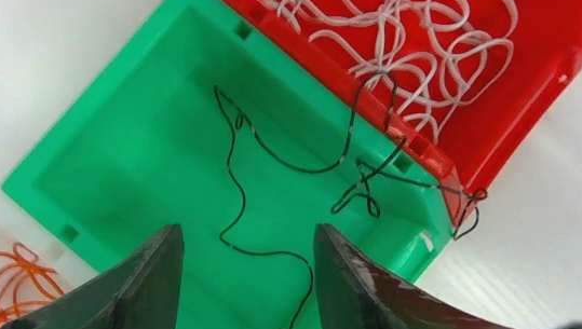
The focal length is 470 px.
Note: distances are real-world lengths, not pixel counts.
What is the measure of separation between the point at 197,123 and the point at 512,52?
18.2 centimetres

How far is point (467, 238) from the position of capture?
0.945 feet

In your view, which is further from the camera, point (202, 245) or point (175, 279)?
point (202, 245)

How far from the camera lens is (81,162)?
0.21 metres

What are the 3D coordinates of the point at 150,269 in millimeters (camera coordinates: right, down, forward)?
(-32, 23, 102)

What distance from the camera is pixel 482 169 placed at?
0.25 meters

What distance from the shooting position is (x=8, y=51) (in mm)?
259

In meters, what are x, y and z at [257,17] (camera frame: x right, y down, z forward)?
(-0.015, -0.063, 0.200)

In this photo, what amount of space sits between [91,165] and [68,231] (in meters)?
0.05

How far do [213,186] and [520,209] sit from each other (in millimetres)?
187

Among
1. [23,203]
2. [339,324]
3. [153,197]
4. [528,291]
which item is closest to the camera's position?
[339,324]

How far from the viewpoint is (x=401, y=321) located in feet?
0.24

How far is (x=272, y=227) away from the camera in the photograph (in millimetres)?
271

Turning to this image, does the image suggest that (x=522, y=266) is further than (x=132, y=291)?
Yes

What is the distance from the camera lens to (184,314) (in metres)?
0.19

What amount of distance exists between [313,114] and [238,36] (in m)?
0.05

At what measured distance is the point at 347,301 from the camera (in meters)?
0.10

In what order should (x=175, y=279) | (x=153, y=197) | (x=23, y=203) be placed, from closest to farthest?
(x=175, y=279), (x=23, y=203), (x=153, y=197)

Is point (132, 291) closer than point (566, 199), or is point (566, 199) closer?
point (132, 291)

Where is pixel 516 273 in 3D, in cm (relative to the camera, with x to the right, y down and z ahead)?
(13.5, 6.6, 29.1)

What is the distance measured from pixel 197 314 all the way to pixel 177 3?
13.3 cm

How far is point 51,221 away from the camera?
182 mm

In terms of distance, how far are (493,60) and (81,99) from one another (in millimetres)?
224
